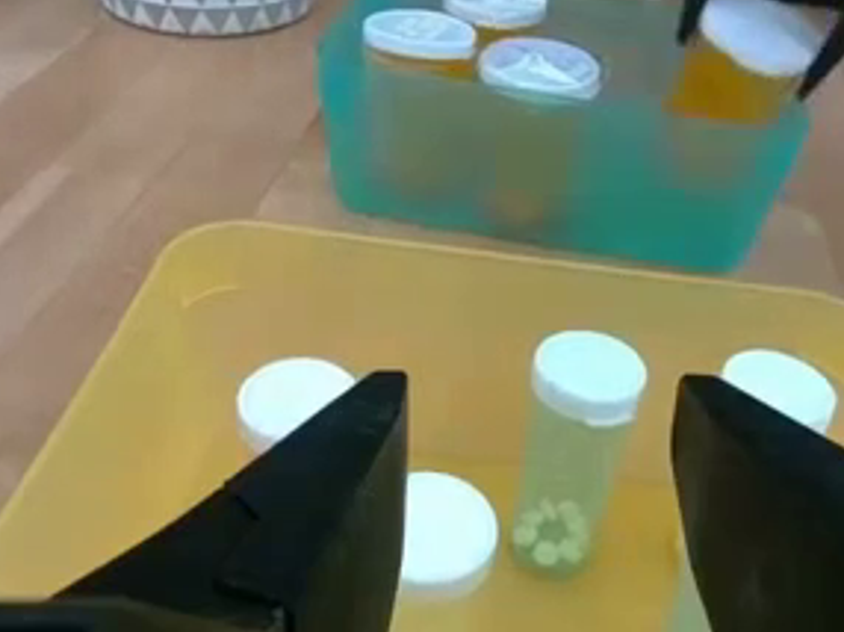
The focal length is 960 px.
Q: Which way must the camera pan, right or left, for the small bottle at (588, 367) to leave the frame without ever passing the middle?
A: left
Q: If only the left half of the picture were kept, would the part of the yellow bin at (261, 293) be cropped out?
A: no
